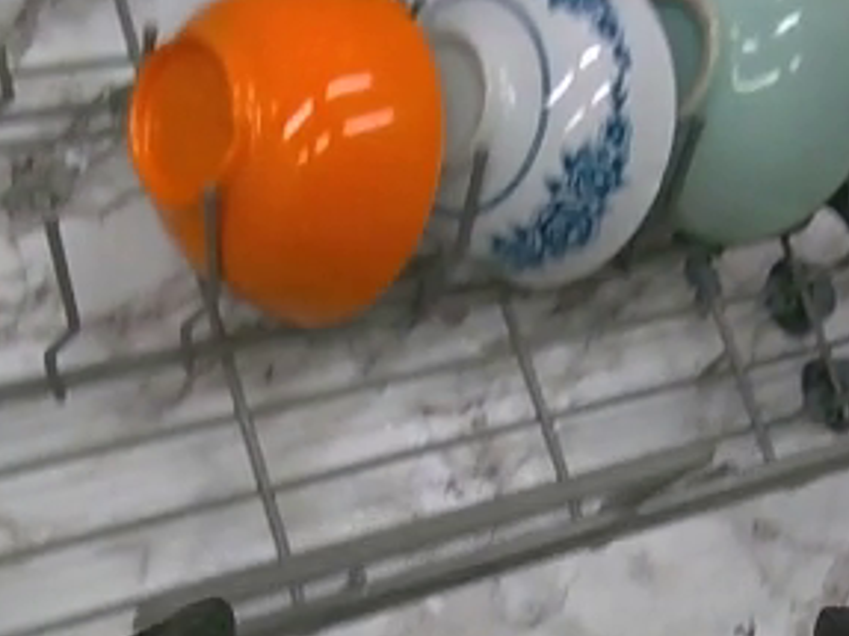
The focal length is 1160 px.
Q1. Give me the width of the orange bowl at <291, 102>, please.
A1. The real-world width of the orange bowl at <291, 102> is close to 98 millimetres.

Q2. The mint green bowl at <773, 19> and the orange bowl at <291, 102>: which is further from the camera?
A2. From the camera's viewpoint, the farther of the mint green bowl at <773, 19> and the orange bowl at <291, 102> is the mint green bowl.

